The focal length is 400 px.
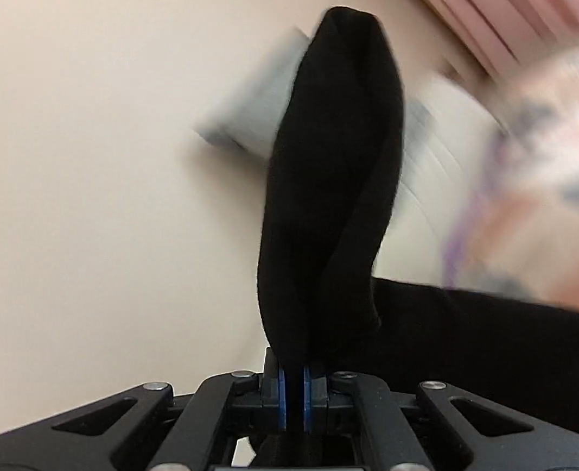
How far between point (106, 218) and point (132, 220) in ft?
0.17

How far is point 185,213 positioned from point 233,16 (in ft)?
1.51

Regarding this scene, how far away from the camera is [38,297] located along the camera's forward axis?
0.62 m

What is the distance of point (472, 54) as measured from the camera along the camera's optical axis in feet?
4.70

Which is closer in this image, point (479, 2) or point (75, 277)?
point (75, 277)

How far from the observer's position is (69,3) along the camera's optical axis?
60.4 centimetres

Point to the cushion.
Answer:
(252, 113)

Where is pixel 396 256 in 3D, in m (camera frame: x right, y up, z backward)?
(0.206, -0.039, -0.770)

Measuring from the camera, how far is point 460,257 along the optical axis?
0.62m

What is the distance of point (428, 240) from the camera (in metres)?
0.80

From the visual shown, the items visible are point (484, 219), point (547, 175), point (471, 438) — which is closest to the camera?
point (471, 438)

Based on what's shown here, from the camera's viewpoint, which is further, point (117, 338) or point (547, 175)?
point (117, 338)

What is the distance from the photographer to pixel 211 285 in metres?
0.78

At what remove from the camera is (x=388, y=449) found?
6.3cm

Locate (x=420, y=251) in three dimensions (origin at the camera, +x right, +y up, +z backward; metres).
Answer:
(0.260, -0.030, -0.781)

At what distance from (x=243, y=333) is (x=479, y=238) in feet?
1.56

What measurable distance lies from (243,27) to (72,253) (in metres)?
0.60

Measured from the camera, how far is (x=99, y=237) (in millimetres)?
695
